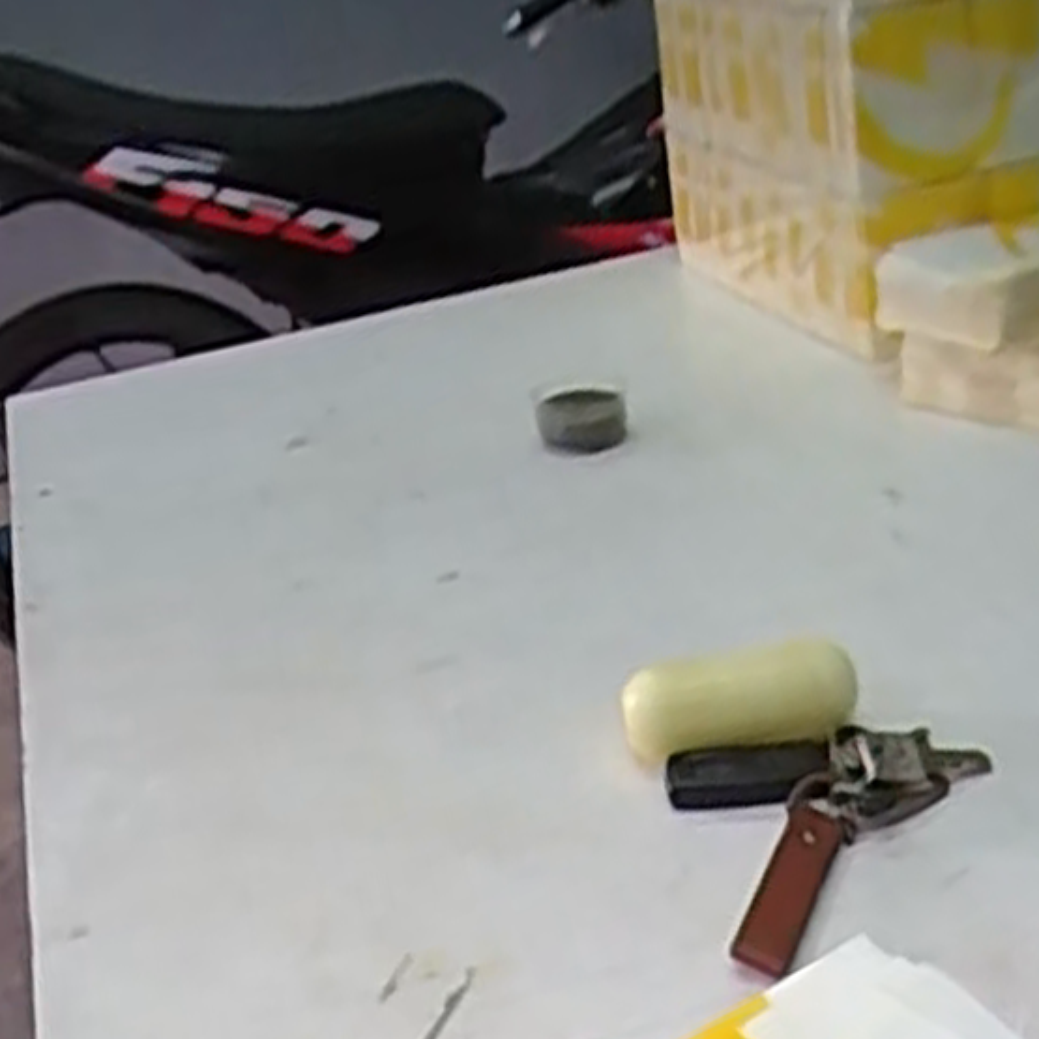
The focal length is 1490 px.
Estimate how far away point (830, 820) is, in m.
0.57
